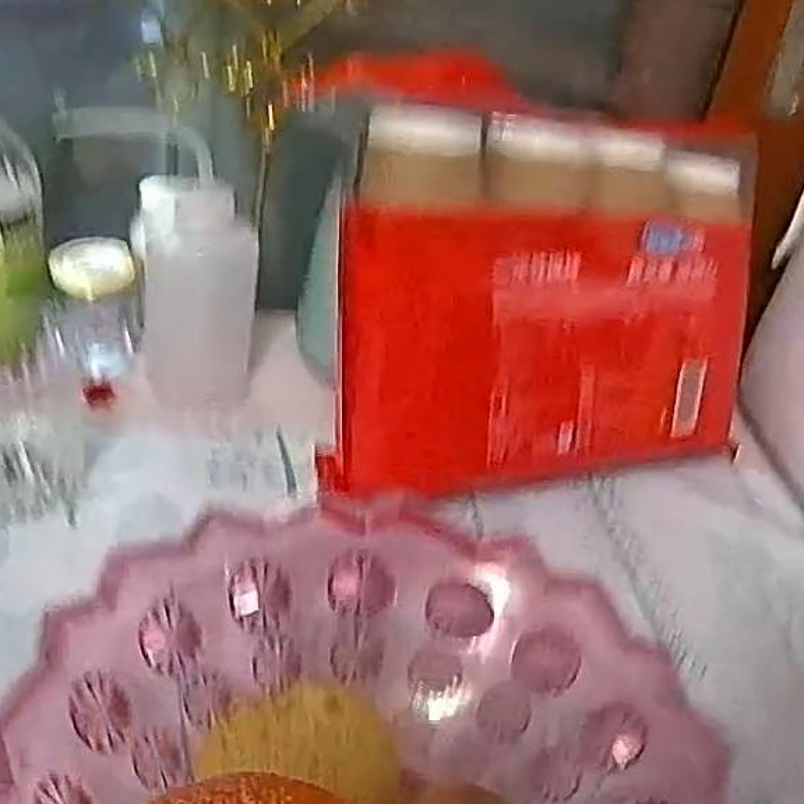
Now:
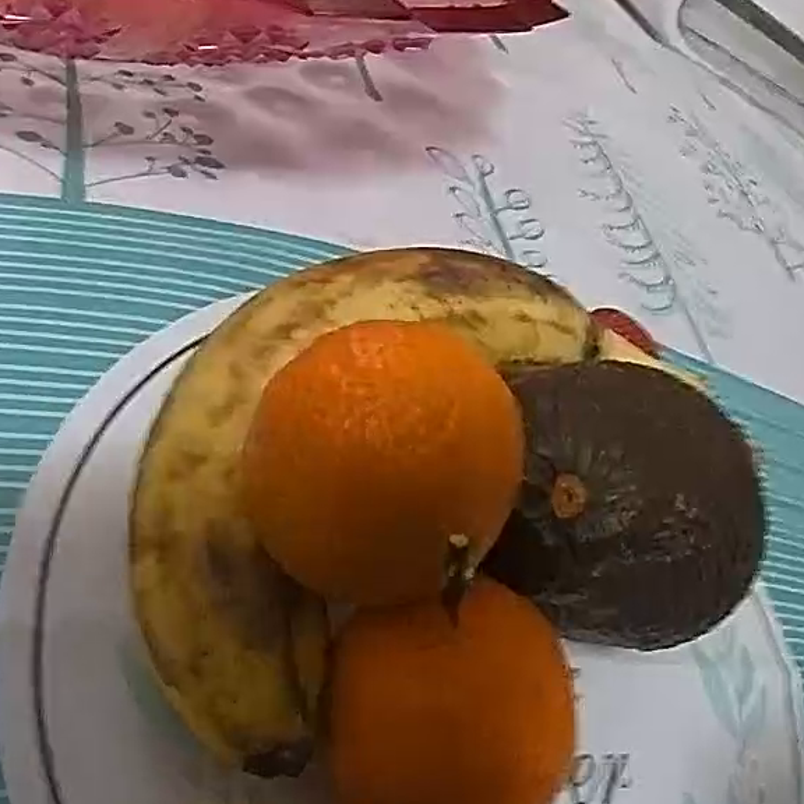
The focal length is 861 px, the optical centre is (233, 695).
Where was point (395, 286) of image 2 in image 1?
out of view
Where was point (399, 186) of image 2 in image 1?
out of view
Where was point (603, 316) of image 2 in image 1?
out of view
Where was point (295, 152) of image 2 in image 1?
out of view
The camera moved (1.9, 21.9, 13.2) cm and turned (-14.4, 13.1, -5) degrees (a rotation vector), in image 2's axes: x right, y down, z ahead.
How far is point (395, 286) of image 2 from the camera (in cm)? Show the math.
Match in image 1: out of view, so can't triangulate
Estimated depth ≈ 14.8 cm
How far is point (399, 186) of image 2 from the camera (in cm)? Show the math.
Match in image 1: out of view, so can't triangulate
Estimated depth ≈ 21.6 cm
